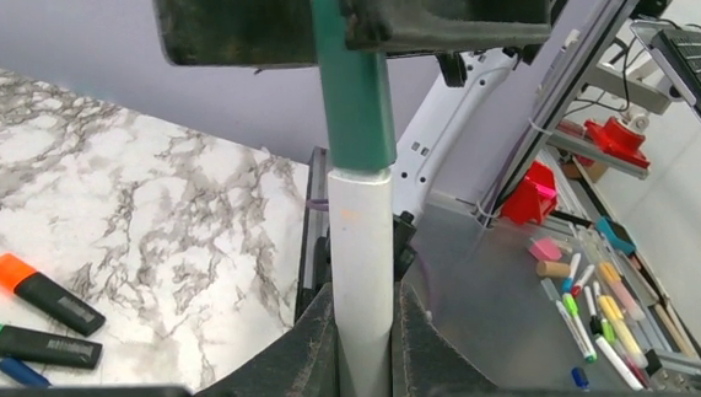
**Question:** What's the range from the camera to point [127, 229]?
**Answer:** I'd estimate 23.2 inches.

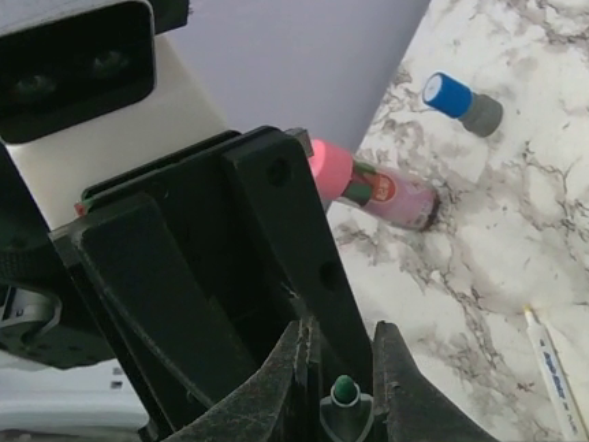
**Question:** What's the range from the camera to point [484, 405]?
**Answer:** I'd estimate 15.8 inches.

